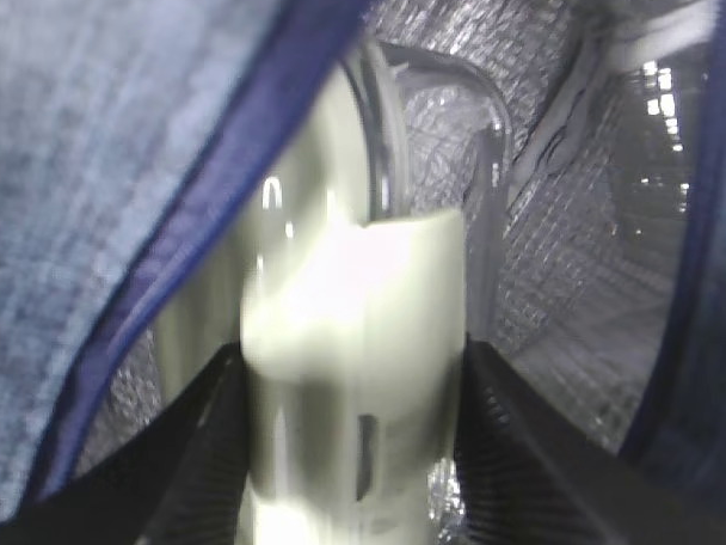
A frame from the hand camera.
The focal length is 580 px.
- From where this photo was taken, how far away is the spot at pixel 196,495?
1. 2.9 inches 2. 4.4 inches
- 1
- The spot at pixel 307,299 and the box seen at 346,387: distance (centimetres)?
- 1.6 centimetres
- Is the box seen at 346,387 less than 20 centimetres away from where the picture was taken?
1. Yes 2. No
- 1
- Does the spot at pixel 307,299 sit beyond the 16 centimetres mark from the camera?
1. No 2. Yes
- 1
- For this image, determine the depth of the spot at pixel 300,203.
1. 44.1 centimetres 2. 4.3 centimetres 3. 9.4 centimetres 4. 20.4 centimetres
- 3
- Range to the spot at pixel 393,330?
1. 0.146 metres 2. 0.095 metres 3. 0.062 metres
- 2
